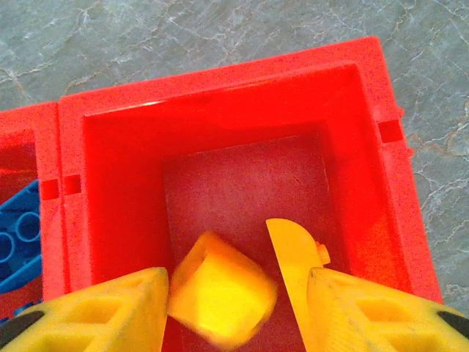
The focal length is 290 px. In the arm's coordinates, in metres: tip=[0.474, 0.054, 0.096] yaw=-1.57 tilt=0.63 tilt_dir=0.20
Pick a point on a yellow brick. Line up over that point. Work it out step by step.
Yellow brick: pixel (220, 290)
Spot straight below the gripper: (248, 267)
Error right in the image: about -0.010 m
Error up in the image: about -0.008 m
Image right, in the arm's axes = (cos(yaw), sin(yaw)) = (cos(-1.57), sin(-1.57)) = (0.001, -1.000)
Image up, in the arm's axes = (-sin(yaw), cos(yaw)) = (1.000, 0.001)
Move = error right * image right + error up * image up = -0.010 * (0.001, -1.000) + (-0.008) * (1.000, 0.001) = (-0.008, 0.010) m
Goal = tip + move = (0.474, 0.054) + (-0.008, 0.010) = (0.466, 0.064) m
Length of the move = sqrt((-0.008)^2 + 0.010^2) = 0.013 m
Lined up already (within 0.02 m)? 0.013 < 0.02, so yes
